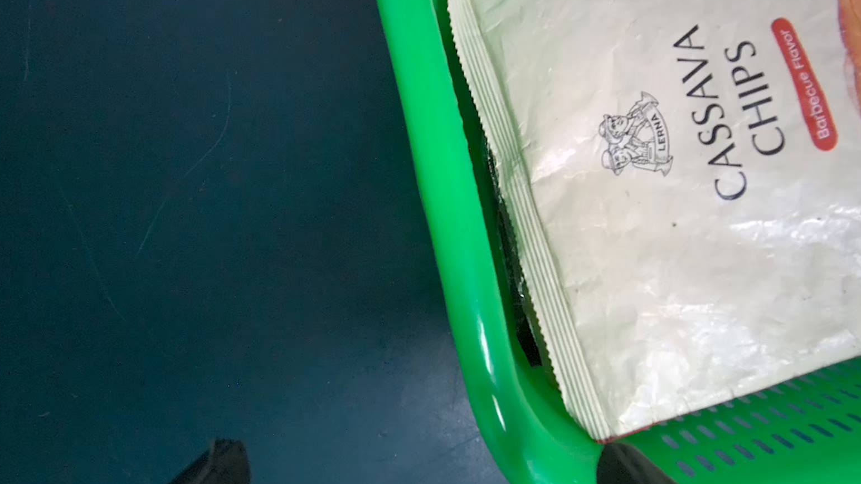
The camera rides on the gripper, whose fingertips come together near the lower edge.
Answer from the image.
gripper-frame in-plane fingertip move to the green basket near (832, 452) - 136 mm right and 24 mm down
